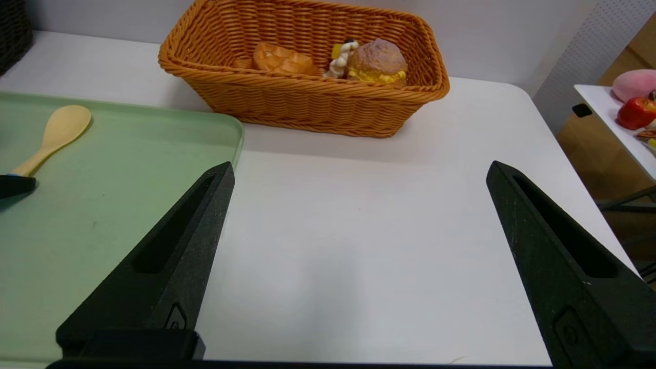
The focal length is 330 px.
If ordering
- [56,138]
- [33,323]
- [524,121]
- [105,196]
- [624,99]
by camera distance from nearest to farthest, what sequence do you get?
[33,323], [105,196], [56,138], [524,121], [624,99]

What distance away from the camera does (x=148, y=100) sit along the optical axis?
416 mm

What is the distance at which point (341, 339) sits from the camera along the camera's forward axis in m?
0.248

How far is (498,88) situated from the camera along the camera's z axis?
0.525 meters

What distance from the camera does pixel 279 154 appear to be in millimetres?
375

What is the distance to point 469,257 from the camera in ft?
1.018

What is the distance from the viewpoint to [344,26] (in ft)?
1.510

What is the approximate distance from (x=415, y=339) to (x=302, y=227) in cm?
13.5

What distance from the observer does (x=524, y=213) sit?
4.02 inches

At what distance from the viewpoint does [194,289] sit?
90 mm

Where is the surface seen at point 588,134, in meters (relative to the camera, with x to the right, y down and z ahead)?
(1.469, -0.312, 1.884)

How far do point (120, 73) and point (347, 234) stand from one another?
0.386 metres

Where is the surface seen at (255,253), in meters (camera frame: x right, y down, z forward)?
(-0.065, 0.056, 0.288)

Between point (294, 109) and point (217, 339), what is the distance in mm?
240

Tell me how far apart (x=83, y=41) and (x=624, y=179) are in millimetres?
2161

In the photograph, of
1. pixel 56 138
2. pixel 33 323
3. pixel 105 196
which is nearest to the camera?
pixel 33 323

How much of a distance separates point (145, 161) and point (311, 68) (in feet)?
0.742

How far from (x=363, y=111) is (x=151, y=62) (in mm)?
326

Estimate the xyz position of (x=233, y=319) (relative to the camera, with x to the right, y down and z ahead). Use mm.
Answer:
(-73, 97, 250)

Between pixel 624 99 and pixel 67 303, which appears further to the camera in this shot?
pixel 624 99

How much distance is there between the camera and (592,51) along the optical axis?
4.079 feet

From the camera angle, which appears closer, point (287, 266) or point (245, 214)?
point (287, 266)

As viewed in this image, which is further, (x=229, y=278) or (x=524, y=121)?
(x=524, y=121)
